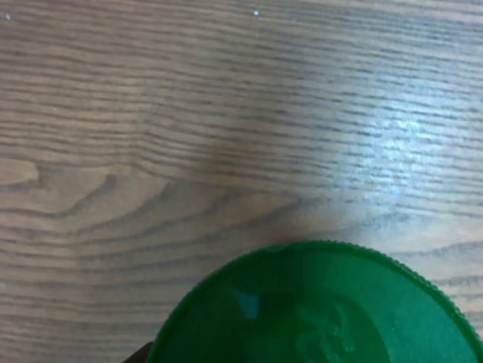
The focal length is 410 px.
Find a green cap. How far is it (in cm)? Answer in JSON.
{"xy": [318, 352], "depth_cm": 7.1}
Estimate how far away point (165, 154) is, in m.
0.20
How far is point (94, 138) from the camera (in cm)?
19.8
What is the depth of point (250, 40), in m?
0.19
